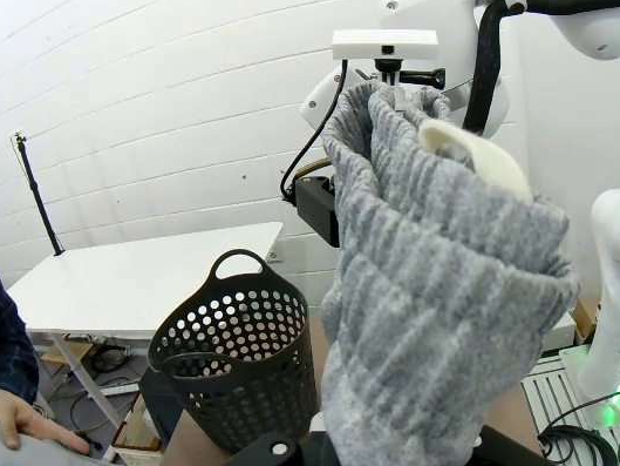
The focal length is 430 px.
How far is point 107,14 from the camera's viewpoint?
4.991 ft

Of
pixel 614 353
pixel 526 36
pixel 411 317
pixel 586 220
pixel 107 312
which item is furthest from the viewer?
pixel 586 220

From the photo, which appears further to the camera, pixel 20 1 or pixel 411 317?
pixel 20 1

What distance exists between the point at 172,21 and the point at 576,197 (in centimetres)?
182.2

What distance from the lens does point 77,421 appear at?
1.726m

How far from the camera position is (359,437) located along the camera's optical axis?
0.275 feet

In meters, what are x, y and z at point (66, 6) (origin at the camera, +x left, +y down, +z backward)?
(1.117, -1.032, -1.510)

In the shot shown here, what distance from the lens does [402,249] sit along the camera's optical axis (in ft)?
0.254

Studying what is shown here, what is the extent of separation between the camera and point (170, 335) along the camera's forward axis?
623 mm

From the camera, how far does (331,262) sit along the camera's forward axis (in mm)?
1838

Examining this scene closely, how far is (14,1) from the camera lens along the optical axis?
1491 mm

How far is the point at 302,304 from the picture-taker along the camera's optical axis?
57.6 centimetres

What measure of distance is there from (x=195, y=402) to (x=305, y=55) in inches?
53.42

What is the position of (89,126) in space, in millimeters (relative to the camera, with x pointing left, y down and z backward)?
(1012, -492, -1727)

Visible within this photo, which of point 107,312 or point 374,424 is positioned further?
point 107,312

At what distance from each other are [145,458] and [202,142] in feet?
4.217

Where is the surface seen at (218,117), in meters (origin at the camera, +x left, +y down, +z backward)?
(0.371, -0.464, -1.647)

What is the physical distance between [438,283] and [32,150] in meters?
2.300

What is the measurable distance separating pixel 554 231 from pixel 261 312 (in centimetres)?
66.8

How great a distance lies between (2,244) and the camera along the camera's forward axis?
2.070m

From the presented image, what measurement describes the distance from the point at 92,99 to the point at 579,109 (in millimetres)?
2071

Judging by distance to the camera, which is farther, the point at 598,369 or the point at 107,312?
the point at 107,312

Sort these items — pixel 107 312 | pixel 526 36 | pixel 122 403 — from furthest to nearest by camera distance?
pixel 122 403, pixel 526 36, pixel 107 312
